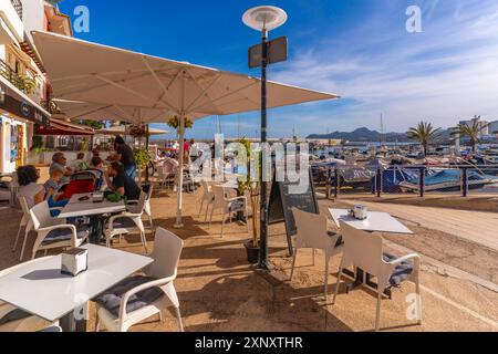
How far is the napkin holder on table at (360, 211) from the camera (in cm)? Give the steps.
Opposite edges: (359, 204), (359, 220)
Physical size: about 18.5 cm
Size in pixels = 220 - 204 = 16 px
Focal length: about 280 px
Distance = focal length * physical size / size in pixels = 280 * 18.5 / 16 = 323.8 cm
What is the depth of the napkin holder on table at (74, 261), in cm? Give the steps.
Opposite edges: (74, 247), (74, 276)
Physical size: about 19.0 cm
Size in pixels = 276 - 247 = 29 px
Distance = focal length * physical size / size in pixels = 280 * 19.0 / 29 = 183.4 cm
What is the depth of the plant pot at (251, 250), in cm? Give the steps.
Opposite edges: (249, 239), (255, 263)
Physical size: about 33.8 cm
Size in pixels = sqrt((255 - 249)^2 + (263 - 239)^2) = 25 px
Distance = focal length * physical size / size in pixels = 280 * 33.8 / 25 = 378.6 cm
